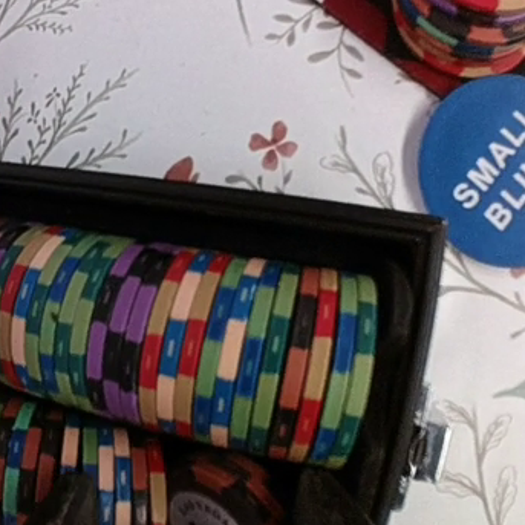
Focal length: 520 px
how far left or right do the fingers have to go to be in line with the blue button
Round it. Write numbers in words.
right eight centimetres
how far is the blue button off the gripper line vertically in the hand cam
Round it. Write numbers in words.
up five centimetres
Estimate how far from the lens the blue button is. Round it. Write numbers in words.
eleven centimetres
